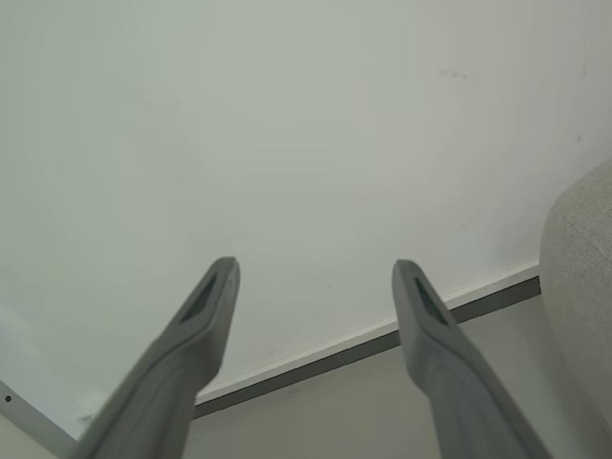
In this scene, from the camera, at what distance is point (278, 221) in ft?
2.27

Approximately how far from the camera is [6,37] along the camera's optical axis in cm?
59.4

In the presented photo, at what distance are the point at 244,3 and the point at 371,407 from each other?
2.259 ft

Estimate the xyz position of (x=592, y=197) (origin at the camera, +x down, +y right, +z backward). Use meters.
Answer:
(-0.030, 0.262, -0.345)

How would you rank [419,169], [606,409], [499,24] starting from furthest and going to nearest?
[419,169] → [499,24] → [606,409]

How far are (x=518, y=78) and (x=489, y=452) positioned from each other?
2.003 feet

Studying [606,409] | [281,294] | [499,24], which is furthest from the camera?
[281,294]

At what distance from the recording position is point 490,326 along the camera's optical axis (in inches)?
27.82

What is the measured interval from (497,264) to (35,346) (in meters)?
1.02

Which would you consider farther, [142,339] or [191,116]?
[142,339]

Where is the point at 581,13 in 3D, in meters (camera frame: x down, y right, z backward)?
(-0.286, 0.362, -0.499)

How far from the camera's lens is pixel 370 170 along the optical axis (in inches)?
24.90

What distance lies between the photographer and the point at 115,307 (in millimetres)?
826

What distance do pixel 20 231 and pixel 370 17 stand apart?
28.93 inches

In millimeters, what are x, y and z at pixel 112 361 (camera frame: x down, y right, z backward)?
(306, -450, -907)

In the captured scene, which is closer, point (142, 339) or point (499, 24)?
point (499, 24)

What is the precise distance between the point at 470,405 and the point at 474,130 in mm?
595

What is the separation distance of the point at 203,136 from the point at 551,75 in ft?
1.71

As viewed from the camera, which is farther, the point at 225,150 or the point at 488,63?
the point at 225,150

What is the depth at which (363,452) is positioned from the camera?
0.64 meters

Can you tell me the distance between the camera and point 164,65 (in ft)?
1.94

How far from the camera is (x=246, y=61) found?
0.58 metres

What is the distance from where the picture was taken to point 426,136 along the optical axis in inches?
23.51
